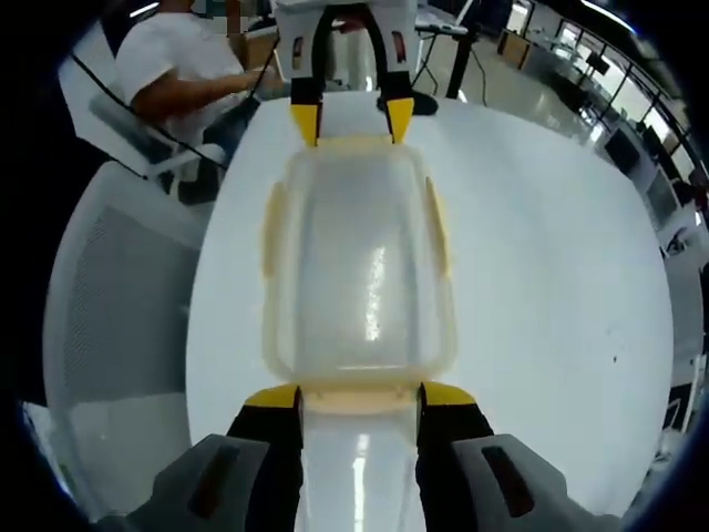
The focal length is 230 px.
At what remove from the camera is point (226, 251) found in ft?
0.775

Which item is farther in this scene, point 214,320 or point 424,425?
point 214,320

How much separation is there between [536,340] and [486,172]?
0.758 ft

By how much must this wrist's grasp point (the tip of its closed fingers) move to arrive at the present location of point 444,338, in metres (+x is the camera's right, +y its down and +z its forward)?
(0.069, 0.006, 0.075)

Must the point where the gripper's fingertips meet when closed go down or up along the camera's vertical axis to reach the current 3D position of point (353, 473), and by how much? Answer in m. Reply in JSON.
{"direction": "down", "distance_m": 0.136}

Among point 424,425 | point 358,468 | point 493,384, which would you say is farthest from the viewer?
point 493,384

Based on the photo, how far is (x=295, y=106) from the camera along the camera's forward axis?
0.143m

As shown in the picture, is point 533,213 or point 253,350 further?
point 533,213

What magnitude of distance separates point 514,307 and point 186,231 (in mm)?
396

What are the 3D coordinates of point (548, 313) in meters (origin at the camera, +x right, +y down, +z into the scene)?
(0.226, 0.047, 0.209)

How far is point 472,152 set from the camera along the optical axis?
286mm

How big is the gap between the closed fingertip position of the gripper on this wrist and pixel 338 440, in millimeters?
114

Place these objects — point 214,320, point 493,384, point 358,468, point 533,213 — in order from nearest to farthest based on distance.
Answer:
1. point 358,468
2. point 493,384
3. point 214,320
4. point 533,213

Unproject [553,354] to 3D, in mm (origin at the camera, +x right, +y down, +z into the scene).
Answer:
(229, 95, 193)

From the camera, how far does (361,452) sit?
17.1 cm

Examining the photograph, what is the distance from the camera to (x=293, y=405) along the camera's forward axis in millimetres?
83

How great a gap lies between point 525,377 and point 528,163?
33.3 centimetres

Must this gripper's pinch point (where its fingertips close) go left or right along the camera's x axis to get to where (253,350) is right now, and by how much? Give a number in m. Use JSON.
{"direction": "left", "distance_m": 0.114}

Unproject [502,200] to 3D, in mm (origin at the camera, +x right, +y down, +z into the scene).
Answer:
(190, -97, 258)

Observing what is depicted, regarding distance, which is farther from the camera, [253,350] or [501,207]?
[501,207]

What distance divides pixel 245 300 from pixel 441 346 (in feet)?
0.645

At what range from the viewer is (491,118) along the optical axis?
1.075 feet

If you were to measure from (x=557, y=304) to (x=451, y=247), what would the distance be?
164 mm

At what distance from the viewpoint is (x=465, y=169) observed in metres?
0.273

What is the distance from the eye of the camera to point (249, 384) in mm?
192

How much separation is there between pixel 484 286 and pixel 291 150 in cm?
29.9

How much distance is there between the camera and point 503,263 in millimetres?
229
